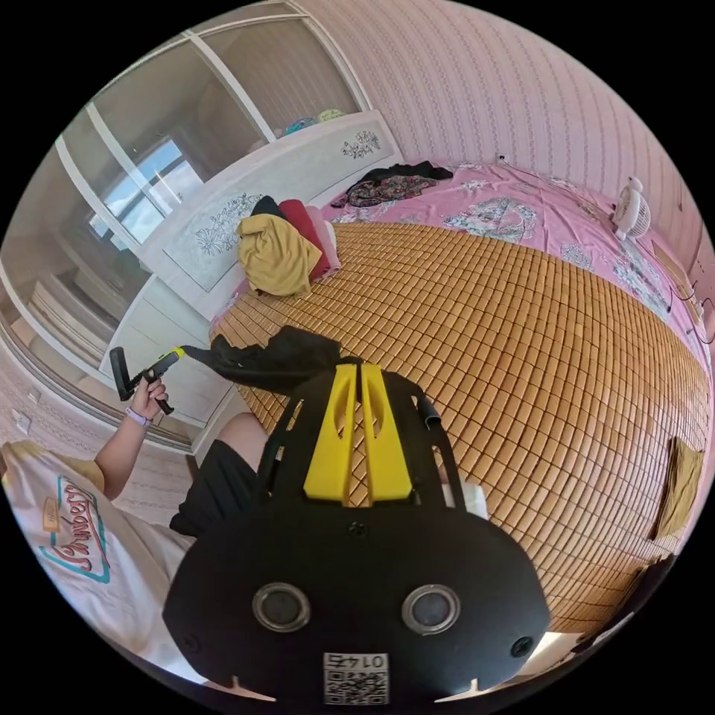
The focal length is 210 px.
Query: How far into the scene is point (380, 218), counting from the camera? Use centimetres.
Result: About 82 centimetres.
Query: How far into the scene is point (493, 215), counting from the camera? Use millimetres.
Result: About 598 millimetres.
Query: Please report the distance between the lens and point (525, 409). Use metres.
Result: About 0.31 metres.
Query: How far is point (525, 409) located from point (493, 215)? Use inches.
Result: About 30 inches.
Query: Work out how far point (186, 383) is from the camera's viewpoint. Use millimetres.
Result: About 1144 millimetres.
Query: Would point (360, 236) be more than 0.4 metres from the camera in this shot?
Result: Yes.
